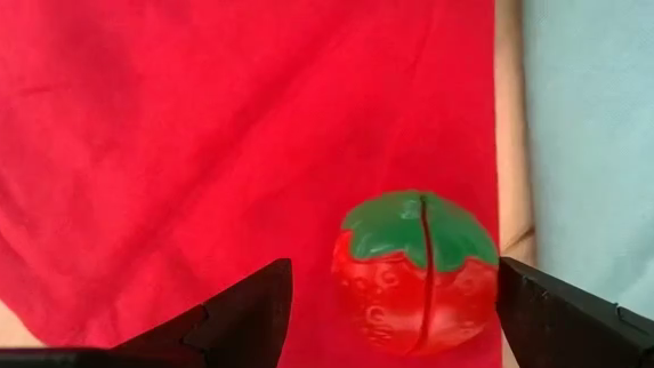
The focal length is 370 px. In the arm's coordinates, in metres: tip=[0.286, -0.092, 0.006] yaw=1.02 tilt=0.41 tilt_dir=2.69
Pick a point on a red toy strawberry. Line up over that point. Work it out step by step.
Red toy strawberry: pixel (417, 274)
Going straight down, the gripper lands at: (383, 274)
Offset right in the picture: about 0.006 m
Offset up in the picture: about 0.003 m
Picture right, in the arm's axes = (cos(yaw), sin(yaw)) = (cos(1.02), sin(1.02)) = (0.523, 0.852)
Picture up, in the arm's axes = (-sin(yaw), cos(yaw)) = (-0.852, 0.523)
Move = offset right * picture right + offset up * picture up = 0.006 * (0.523, 0.852) + 0.003 * (-0.852, 0.523) = (0.001, 0.007) m
New position = tip + move = (0.286, -0.092) + (0.001, 0.007) = (0.287, -0.085) m
Length of the move = sqrt(0.001^2 + 0.007^2) = 0.007 m
Lined up before moving (within 0.02 m)? 0.007 < 0.02, so yes
